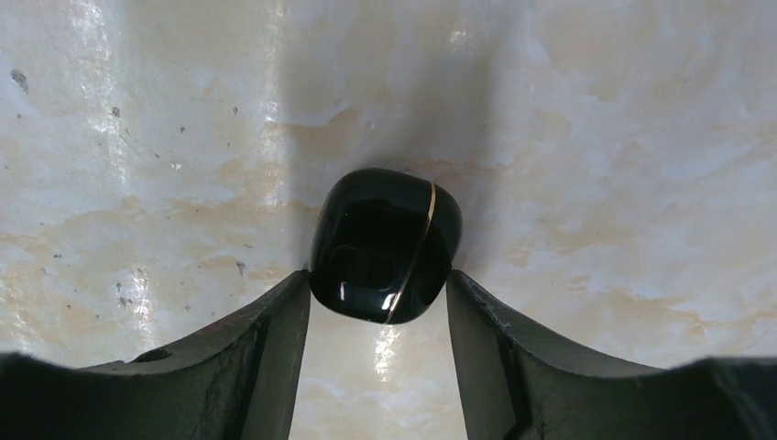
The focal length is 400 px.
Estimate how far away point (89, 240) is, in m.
0.141
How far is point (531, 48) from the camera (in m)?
0.111
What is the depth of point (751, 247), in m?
0.148
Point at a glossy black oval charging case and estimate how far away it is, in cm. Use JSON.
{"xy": [387, 238], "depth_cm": 12.0}
